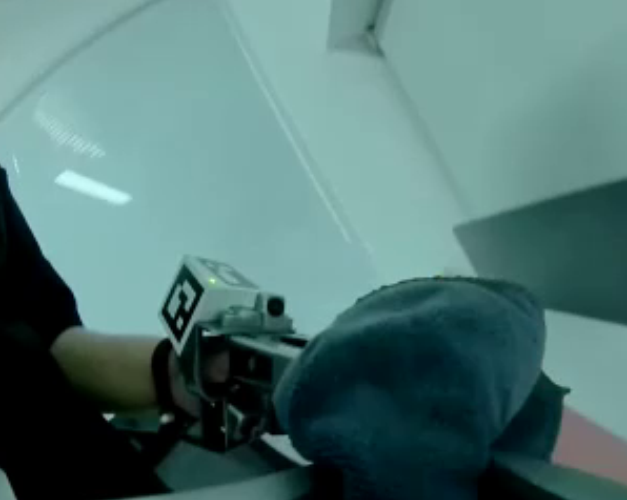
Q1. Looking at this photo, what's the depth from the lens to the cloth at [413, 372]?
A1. Around 83 millimeters.

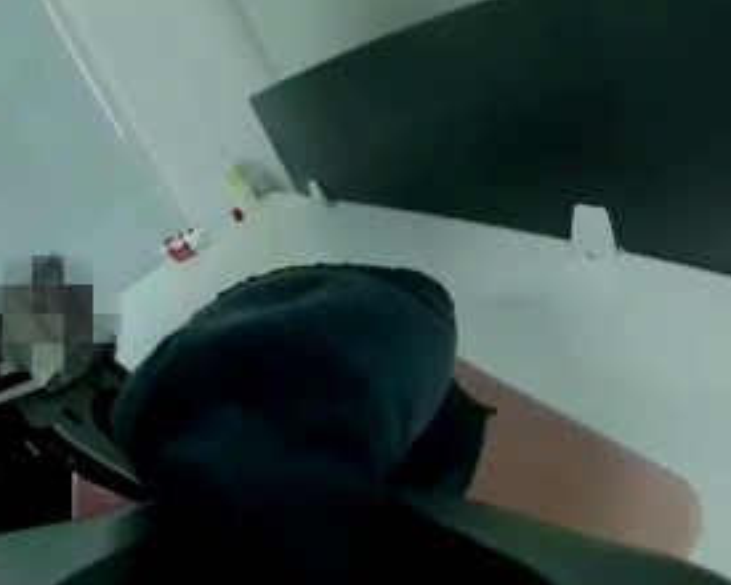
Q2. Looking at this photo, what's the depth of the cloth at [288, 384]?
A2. Around 79 millimeters.

